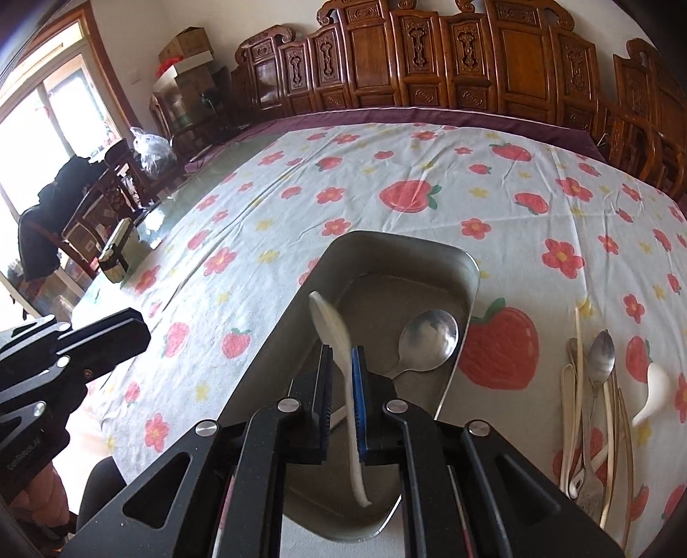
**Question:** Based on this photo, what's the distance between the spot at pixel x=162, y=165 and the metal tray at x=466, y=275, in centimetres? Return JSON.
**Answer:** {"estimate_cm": 187.8}

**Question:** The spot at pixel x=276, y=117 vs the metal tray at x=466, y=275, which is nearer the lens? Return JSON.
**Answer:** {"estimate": "metal tray at x=466, y=275"}

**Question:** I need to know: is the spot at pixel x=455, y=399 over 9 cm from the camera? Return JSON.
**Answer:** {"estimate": true}

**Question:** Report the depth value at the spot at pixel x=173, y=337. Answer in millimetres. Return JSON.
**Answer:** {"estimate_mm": 273}

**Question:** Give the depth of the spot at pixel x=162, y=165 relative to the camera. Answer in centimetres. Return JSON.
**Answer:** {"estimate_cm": 133.2}

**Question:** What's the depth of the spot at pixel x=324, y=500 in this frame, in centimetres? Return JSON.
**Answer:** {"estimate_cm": 13.7}

